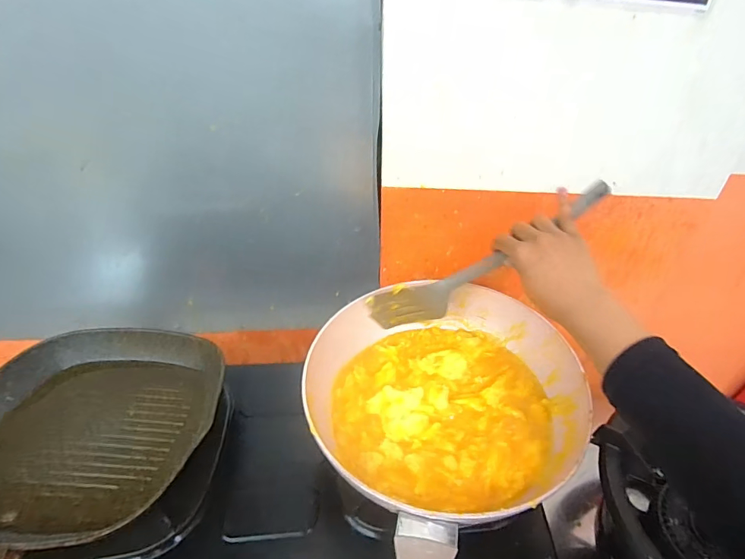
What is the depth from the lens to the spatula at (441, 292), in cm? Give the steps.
Edges: (370, 317), (610, 194)
Actual size parallel to the image plane ≈ 31.3 cm
Apparent size = sqrt((610 - 370)^2 + (317 - 194)^2) = 270 px
Focal length ≈ 430 px
Distance = focal length * actual size / apparent size = 430 * 31.3 / 270 = 49.8 cm
